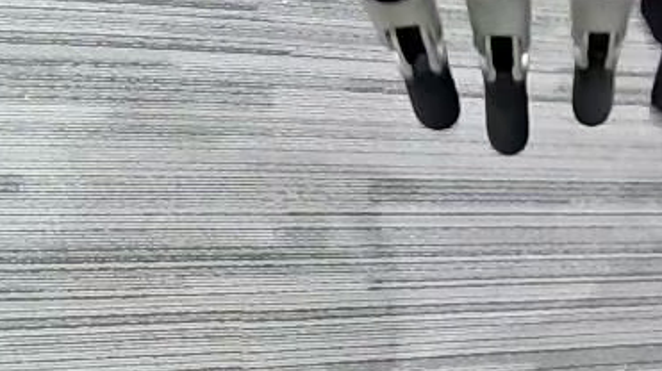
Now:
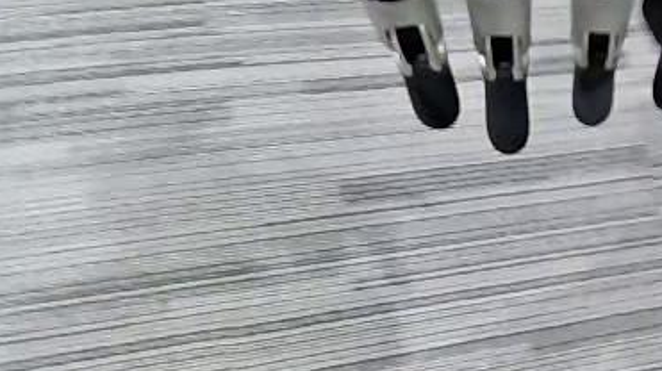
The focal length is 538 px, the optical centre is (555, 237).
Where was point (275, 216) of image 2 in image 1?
[301, 207]
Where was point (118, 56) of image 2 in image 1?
[167, 29]
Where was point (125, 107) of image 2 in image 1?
[168, 81]
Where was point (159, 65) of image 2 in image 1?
[207, 44]
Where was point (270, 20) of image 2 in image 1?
[321, 14]
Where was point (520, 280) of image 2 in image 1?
[532, 300]
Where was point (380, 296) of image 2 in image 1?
[394, 299]
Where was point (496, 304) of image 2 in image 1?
[505, 320]
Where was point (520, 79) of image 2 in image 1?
on the gripper
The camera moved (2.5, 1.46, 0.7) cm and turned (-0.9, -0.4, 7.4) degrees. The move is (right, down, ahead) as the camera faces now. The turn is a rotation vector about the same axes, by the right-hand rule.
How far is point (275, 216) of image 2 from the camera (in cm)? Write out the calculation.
Same point in image 1: (301, 207)
Lens distortion: small
Corrected for the turn = (301, 207) rotated by (0.9, 0.4, -7.4) degrees = (303, 231)
Shift in x = 303 − 275 = 28 px
Pixels from centre = 303 − 555 = -252 px
Depth = (focal length × move right − pixels from centre × move ahead) ÷ shift = (538 × 2.5 − (-252) × 0.7) ÷ 28 = (1345 − (-176.4)) ÷ 28 = 1521.4 ÷ 28 = 54.3 cm
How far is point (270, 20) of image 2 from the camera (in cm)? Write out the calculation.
Same point in image 1: (321, 14)
Lens distortion: small
Corrected for the turn = (321, 14) rotated by (0.9, 0.4, -7.4) degrees = (297, 37)
Shift in x = 297 − 270 = 27 px
Pixels from centre = 297 − 555 = -258 px
Depth = (focal length × move right − pixels from centre × move ahead) ÷ shift = (538 × 2.5 − (-258) × 0.7) ÷ 27 = (1345 − (-180.6)) ÷ 27 = 1525.6 ÷ 27 = 56.5 cm
